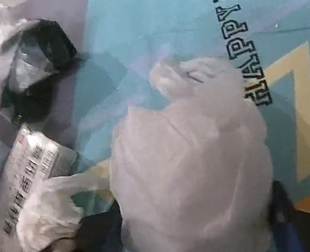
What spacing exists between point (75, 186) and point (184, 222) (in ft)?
0.28

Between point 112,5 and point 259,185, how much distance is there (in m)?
0.19

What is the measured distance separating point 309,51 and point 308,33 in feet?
0.04

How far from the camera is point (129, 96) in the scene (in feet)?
0.60

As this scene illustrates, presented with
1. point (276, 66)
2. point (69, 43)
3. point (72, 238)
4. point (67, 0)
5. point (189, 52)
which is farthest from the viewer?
point (67, 0)

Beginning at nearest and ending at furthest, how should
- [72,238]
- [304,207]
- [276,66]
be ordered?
[72,238] < [304,207] < [276,66]

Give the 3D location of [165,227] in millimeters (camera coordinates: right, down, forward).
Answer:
(3, 33, 91)

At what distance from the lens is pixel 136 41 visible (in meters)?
0.20

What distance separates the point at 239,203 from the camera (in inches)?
3.60

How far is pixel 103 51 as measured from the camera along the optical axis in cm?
20.9

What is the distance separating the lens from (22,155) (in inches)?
7.05

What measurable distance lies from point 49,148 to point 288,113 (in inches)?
5.42

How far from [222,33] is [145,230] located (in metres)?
0.13

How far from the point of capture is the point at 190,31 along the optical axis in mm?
185

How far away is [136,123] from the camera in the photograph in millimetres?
105

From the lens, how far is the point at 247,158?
0.10 metres

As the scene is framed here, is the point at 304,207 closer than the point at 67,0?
Yes

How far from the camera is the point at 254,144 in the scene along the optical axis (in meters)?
0.10

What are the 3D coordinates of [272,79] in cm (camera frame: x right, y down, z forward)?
(6.4, -2.6, 15.1)

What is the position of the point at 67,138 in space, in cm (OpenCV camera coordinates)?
(-5.9, 0.8, 19.0)

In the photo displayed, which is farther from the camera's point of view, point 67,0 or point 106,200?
point 67,0

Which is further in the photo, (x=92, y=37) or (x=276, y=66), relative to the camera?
(x=92, y=37)

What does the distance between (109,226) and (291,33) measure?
0.14 m
